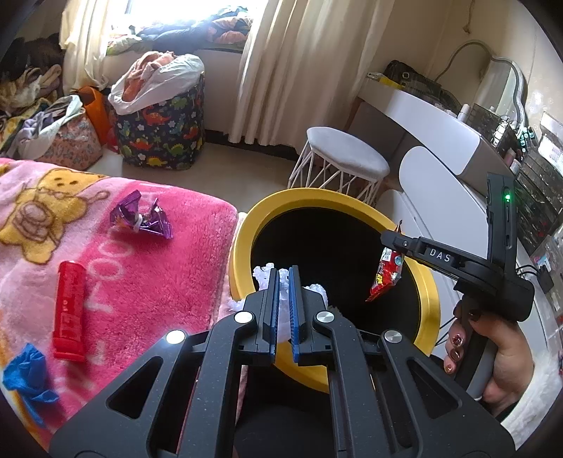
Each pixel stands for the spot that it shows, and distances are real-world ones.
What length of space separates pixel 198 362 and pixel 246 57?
3.956 ft

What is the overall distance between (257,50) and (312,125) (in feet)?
1.77

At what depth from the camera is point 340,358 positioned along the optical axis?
0.06m

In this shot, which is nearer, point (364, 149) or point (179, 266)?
point (179, 266)

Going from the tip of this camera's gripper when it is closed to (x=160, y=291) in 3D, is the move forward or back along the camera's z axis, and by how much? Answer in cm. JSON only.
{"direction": "forward", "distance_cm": 3.7}

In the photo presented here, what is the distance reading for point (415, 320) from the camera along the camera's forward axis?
0.22m

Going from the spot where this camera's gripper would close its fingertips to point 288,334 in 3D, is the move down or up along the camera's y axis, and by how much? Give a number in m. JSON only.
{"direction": "down", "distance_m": 0.033}

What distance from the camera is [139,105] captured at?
2.246ft

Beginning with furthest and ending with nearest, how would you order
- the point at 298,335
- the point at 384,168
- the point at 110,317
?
the point at 384,168, the point at 110,317, the point at 298,335

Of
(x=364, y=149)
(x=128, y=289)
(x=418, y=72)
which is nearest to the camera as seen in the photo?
(x=128, y=289)

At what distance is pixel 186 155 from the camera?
1027mm

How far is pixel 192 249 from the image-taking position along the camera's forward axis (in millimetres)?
210

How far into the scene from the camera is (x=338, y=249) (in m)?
0.34

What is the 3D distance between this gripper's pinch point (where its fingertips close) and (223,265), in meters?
0.11

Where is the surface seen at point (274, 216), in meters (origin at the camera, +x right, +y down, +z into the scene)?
(-0.008, -0.009, 0.259)

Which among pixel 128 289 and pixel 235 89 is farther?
pixel 235 89

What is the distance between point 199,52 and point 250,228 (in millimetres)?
1270

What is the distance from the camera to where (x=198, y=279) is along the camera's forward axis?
193 mm

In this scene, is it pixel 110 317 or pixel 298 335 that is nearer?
pixel 298 335

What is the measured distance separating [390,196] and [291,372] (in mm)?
742

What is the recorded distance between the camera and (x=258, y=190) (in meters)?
1.12

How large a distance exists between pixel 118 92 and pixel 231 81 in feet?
2.08

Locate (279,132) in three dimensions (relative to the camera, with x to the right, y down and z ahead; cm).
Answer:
(-1.3, -55.0, 122.2)

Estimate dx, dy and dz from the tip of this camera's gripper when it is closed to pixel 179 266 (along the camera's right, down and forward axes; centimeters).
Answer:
(-9.9, 0.6, 6.1)

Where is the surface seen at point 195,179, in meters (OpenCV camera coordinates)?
(-0.444, -0.230, 1.050)

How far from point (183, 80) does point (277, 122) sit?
1.926ft

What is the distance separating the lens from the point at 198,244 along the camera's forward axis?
0.22 metres
